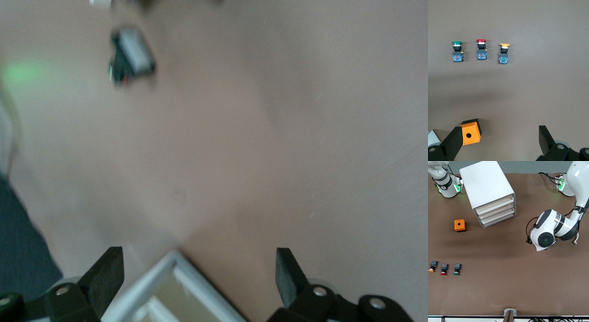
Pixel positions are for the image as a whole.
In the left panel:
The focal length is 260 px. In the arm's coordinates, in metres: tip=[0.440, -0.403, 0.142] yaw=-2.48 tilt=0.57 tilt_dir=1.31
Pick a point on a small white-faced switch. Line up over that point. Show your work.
Small white-faced switch: at (133, 57)
Going straight down, the gripper lands at: (268, 170)
Gap right in the image ≈ -0.147 m
Gap up in the image ≈ 0.117 m
Image right, in the arm's axes = (cos(yaw), sin(yaw)) = (cos(-2.48), sin(-2.48)) = (-0.789, -0.614)
Image up, in the arm's axes = (-sin(yaw), cos(yaw)) = (0.614, -0.789)
Move = gap right × image right + gap up × image up = -0.147 × (-0.789, -0.614) + 0.117 × (0.614, -0.789) = (0.188, -0.002) m
New position = tip + move = (0.440, -0.403) + (0.188, -0.002) = (0.628, -0.405) m
Distance to move = √(0.188² + (-0.002)²) = 0.188 m
Lined up before the move (within 0.02 m)? 0.188 ≥ 0.02, so no
